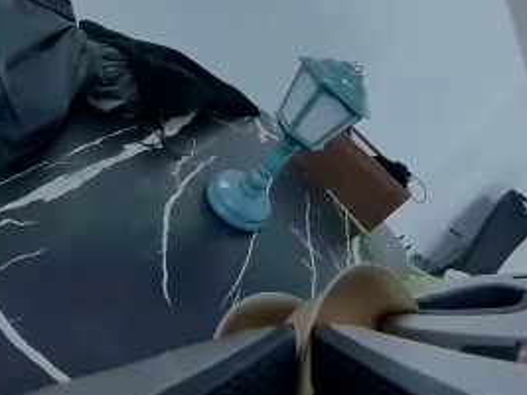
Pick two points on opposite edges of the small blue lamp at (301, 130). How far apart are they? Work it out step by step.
Actual size ≈ 18.4 cm
Opposite edges: (233, 224), (351, 63)
Size in pixels = √((351 - 233)² + (224 - 63)²) = 200 px
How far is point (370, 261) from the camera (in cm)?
43.7
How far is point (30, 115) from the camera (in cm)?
15.7
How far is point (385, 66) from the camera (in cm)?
65.8
